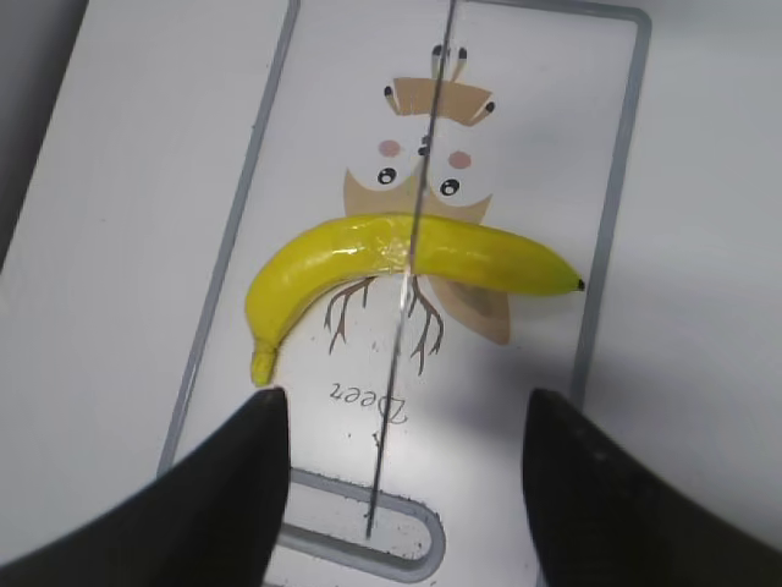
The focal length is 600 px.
Operator: Please check if the fingers are aligned to the banana located at [489, 256] within 2.4 centimetres. (Y/N)
Robot: N.
Operator: How much farther forward along the gripper's axis is the banana located at [489, 256] than the fingertips?
Robot: 18 centimetres.
